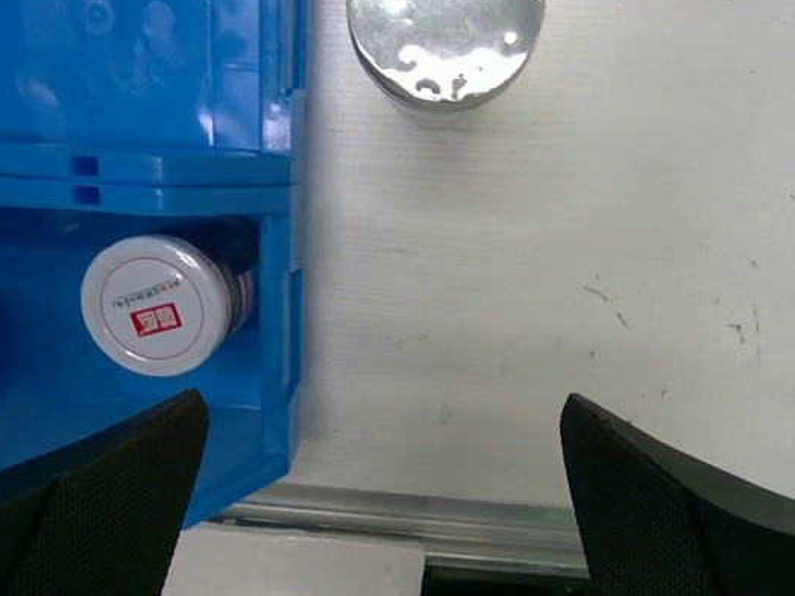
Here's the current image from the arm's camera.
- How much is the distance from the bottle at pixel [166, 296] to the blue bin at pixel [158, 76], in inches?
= 5.4
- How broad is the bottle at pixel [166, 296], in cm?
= 7.7
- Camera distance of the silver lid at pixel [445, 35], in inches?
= 6.6
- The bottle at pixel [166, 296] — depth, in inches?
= 9.7
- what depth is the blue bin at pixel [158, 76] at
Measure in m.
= 0.308
